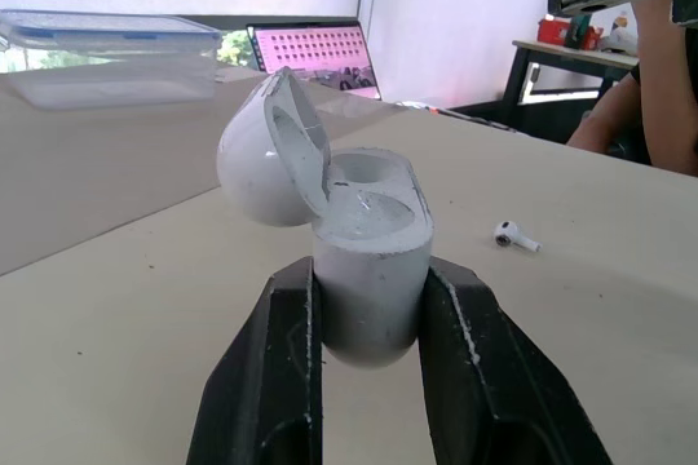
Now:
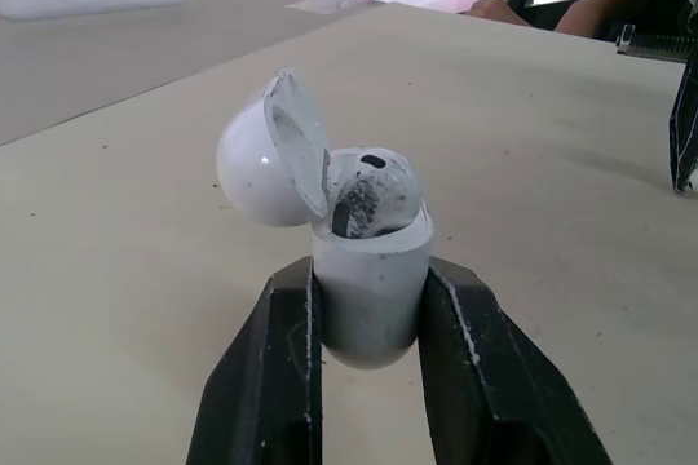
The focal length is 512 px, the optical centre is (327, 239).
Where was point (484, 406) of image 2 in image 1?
on the gripper
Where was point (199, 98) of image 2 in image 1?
hidden
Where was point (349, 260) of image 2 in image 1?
moved
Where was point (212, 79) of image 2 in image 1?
hidden
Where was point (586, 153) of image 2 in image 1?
[635, 290]
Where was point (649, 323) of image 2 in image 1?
out of view
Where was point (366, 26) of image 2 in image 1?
[391, 133]
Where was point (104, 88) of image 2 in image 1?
[142, 192]
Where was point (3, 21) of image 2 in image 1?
[34, 109]
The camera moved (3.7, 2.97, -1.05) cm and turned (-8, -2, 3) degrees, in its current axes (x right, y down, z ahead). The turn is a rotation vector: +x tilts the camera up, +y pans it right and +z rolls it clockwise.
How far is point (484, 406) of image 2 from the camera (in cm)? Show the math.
Same point in image 1: it moves with the camera, so can't triangulate
Depth by eye ≈ 6.1 cm
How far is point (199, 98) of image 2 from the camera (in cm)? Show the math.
Same point in image 1: hidden, so can't triangulate
Depth by eye ≈ 32.7 cm
